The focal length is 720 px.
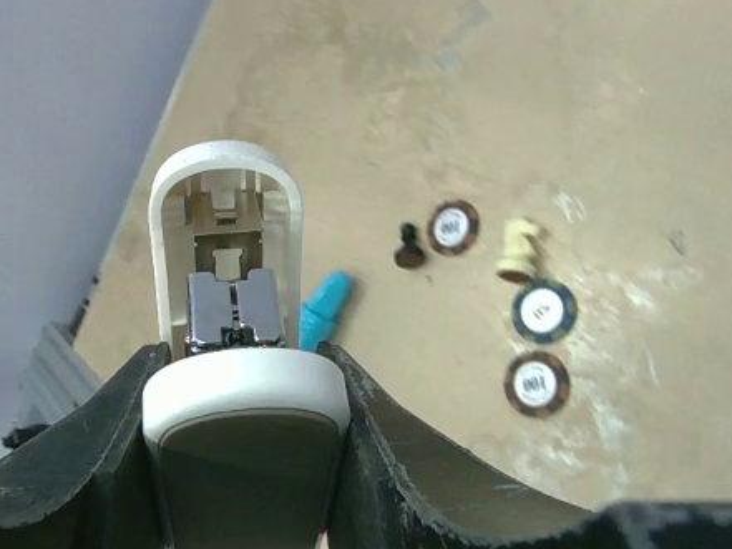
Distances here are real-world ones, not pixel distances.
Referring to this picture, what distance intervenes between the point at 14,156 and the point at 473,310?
0.546 meters

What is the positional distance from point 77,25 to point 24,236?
0.808 feet

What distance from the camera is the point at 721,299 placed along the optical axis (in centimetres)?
40.7

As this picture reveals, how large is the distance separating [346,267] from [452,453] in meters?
0.482

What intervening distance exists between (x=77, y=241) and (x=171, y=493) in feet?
2.624

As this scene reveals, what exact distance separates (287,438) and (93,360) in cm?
74.2

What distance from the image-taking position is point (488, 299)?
490 millimetres

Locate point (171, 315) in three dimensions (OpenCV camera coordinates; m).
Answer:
(-0.039, 0.008, 0.139)

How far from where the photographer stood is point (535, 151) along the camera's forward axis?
49.2cm

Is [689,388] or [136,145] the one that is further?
[136,145]

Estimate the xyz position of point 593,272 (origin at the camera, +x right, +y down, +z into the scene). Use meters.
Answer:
(0.131, -0.001, 0.451)

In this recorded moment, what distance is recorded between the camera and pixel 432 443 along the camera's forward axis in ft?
0.310

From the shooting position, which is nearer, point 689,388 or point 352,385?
point 352,385

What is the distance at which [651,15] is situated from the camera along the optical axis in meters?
0.464

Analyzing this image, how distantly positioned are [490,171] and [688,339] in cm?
16.7

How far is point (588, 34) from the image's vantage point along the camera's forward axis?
48.7cm

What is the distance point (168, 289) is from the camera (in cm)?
13.7

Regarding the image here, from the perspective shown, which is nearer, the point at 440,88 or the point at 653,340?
the point at 653,340

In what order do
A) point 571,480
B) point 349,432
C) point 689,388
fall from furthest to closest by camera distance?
point 571,480 > point 689,388 > point 349,432

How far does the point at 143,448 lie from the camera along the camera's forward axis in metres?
0.100

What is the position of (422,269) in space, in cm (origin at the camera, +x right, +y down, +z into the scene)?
(3.8, -0.4, 52.7)

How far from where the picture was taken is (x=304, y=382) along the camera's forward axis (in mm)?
102

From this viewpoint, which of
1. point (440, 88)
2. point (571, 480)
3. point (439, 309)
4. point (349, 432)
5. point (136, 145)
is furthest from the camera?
point (136, 145)
